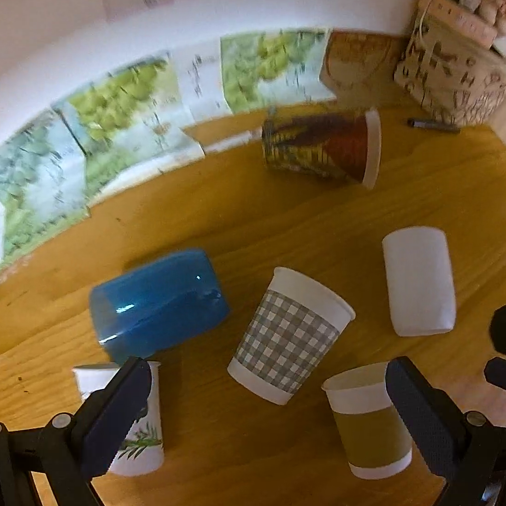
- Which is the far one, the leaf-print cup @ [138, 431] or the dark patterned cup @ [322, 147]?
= dark patterned cup
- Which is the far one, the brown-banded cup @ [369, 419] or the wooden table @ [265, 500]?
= wooden table
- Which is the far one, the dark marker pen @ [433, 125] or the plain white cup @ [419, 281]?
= dark marker pen
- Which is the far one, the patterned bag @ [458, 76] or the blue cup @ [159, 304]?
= patterned bag
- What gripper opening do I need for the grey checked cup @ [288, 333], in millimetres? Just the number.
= 57
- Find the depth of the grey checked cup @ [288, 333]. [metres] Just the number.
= 0.181
